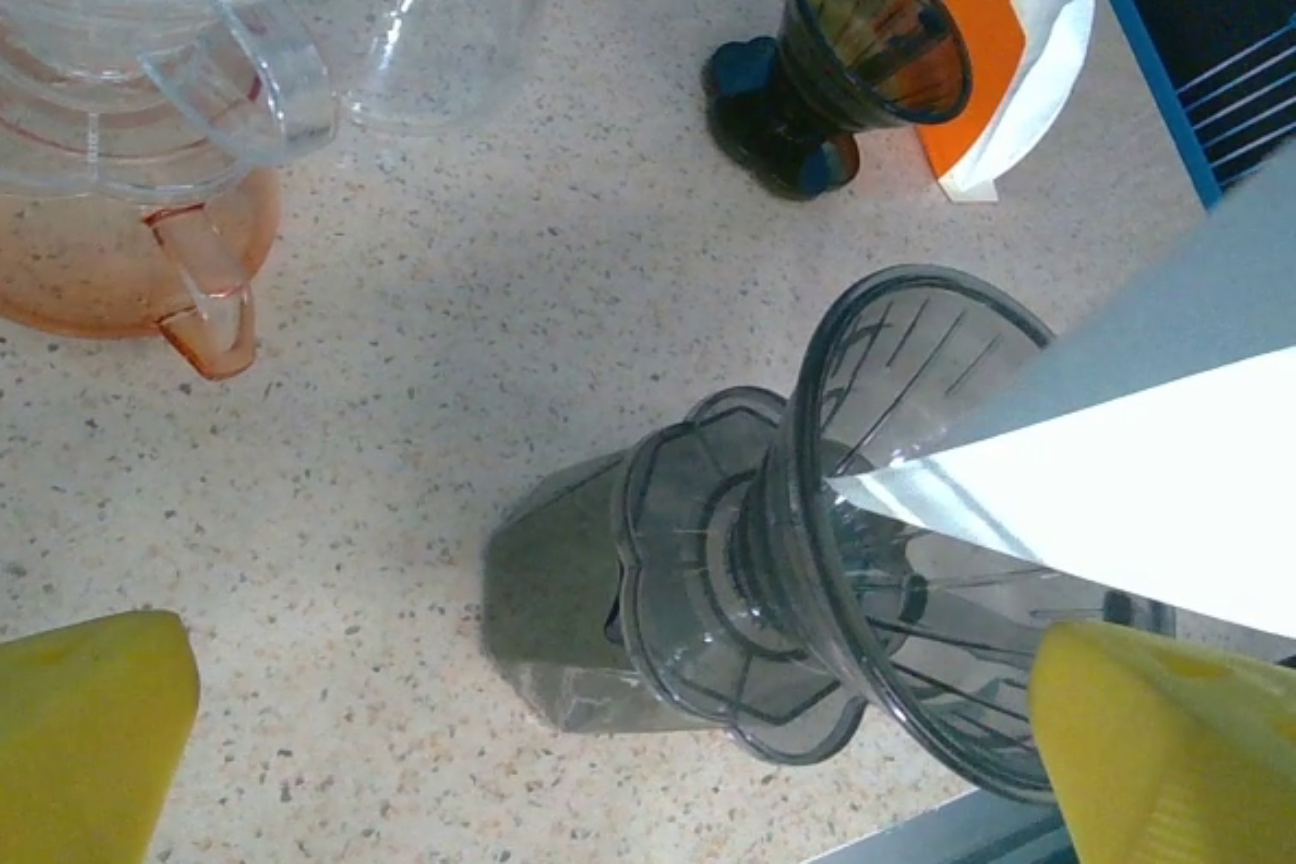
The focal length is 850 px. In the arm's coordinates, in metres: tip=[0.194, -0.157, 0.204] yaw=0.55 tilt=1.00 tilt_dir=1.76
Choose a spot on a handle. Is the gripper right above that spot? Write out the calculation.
Handle: pixel (193, 79)
Spot straight below the gripper: (291, 711)
Error right in the picture ≈ -0.061 m
Error up in the picture ≈ 0.119 m
Picture right, in the arm's axes = (cos(yaw), sin(yaw)) = (cos(0.55), sin(0.55)) = (0.853, 0.523)
Picture up, in the arm's axes = (-sin(yaw), cos(yaw)) = (-0.523, 0.853)
Move = error right * picture right + error up * picture up = -0.061 * (0.853, 0.523) + 0.119 * (-0.523, 0.853) = (-0.114, 0.070) m
Target = tip + move = (0.194, -0.157) + (-0.114, 0.070) = (0.080, -0.087) m
Distance to move = sqrt((-0.114)^2 + 0.070^2) = 0.134 m
Lined up (within 0.02 m)? 0.134 >= 0.02, so no
